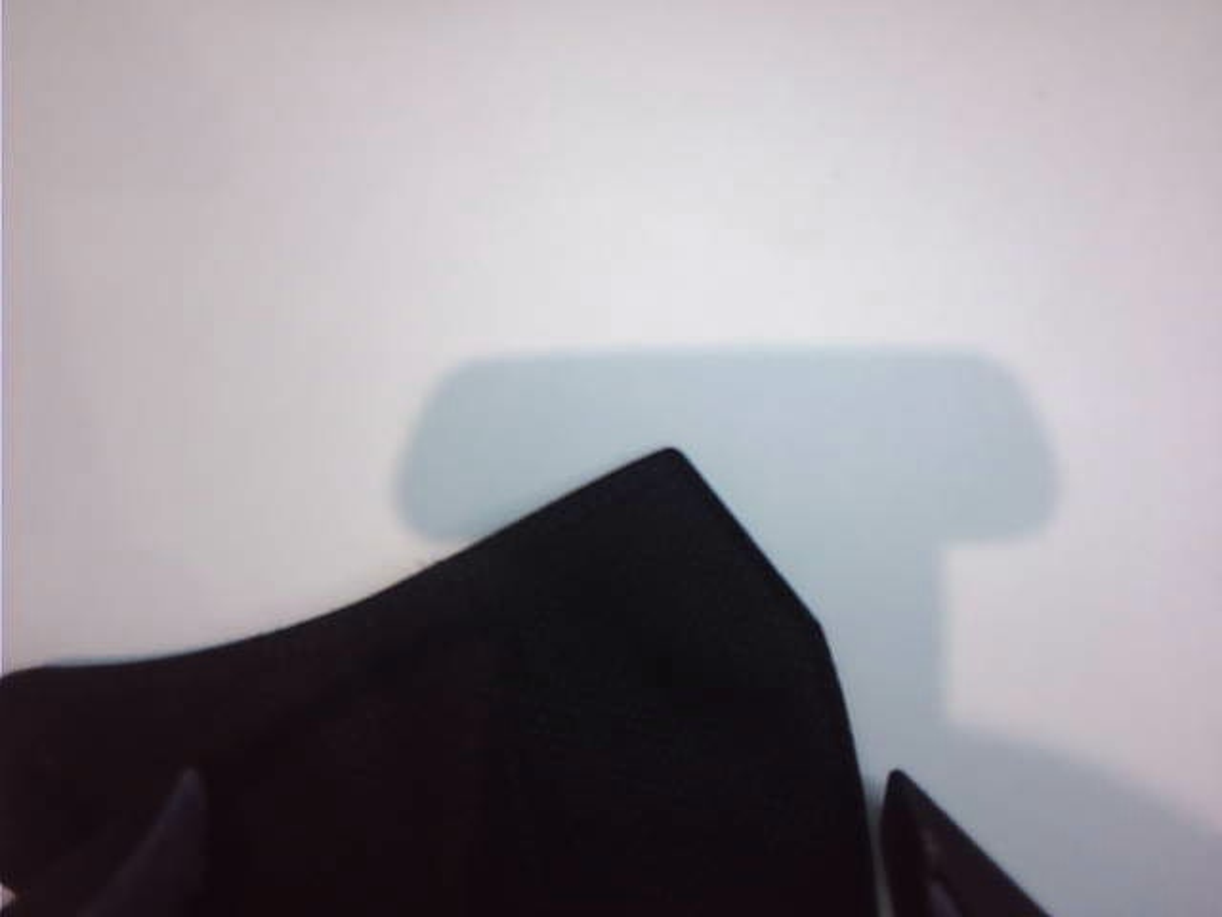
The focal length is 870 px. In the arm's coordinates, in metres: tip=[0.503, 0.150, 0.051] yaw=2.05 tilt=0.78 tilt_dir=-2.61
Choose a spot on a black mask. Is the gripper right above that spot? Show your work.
Black mask: pixel (478, 726)
Going straight down, the gripper lands at: (545, 789)
Offset right in the picture ≈ -0.008 m
Offset up in the picture ≈ 0.006 m
Picture right, in the arm's axes = (cos(yaw), sin(yaw)) = (cos(2.05), sin(2.05)) = (-0.461, 0.887)
Picture up, in the arm's axes = (-sin(yaw), cos(yaw)) = (-0.887, -0.461)
Move = offset right × picture right + offset up × picture up = -0.008 × (-0.461, 0.887) + 0.006 × (-0.887, -0.461) = (-0.002, -0.010) m
Goal = tip + move = (0.503, 0.150) + (-0.002, -0.010) = (0.501, 0.140) m
Distance to move = √((-0.002)² + (-0.010)²) = 0.010 m
Lined up (within 0.02 m)? 0.010 < 0.02, so yes
